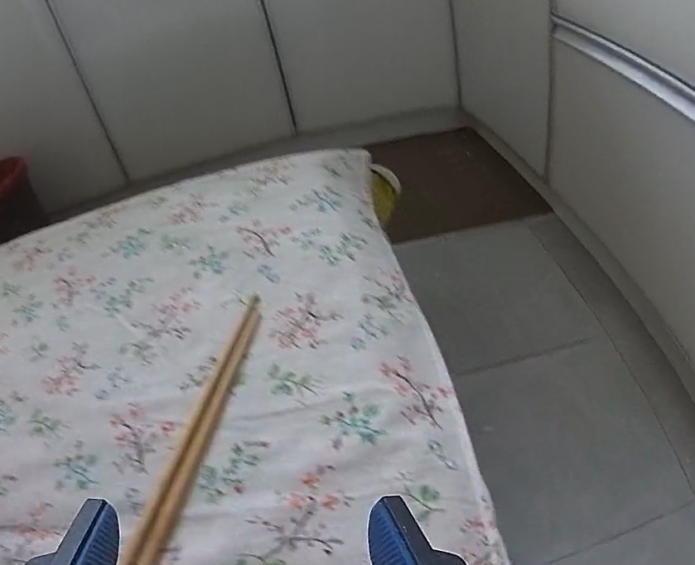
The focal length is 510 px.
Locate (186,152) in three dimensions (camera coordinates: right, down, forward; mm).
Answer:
(-348, -305, 1092)

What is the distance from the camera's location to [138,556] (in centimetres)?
25.6

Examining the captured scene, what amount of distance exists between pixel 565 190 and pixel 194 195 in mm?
639

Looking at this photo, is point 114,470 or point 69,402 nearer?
point 114,470

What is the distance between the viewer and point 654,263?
0.643 metres

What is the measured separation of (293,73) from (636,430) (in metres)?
0.922

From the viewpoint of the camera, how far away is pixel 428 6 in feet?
3.294

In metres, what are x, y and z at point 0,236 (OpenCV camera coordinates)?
(-0.631, -0.113, 0.791)

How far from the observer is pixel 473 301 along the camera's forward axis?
82.0 centimetres

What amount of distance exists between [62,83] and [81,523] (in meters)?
1.075

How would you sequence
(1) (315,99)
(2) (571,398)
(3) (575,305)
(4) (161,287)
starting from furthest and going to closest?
(1) (315,99)
(3) (575,305)
(2) (571,398)
(4) (161,287)

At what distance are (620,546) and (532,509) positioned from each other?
132mm

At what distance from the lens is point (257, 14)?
935 mm

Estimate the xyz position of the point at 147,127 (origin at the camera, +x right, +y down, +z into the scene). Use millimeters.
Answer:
(-418, -354, 1026)

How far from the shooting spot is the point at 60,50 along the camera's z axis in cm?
85.2

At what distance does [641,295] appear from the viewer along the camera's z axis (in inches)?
28.73

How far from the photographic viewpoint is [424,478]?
0.280 m

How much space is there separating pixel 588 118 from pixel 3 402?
837 mm

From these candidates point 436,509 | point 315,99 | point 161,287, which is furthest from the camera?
point 315,99

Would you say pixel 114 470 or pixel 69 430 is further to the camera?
pixel 69 430

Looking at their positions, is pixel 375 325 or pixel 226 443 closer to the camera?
pixel 226 443

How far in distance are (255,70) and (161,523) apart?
960mm

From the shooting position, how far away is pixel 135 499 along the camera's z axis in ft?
0.946
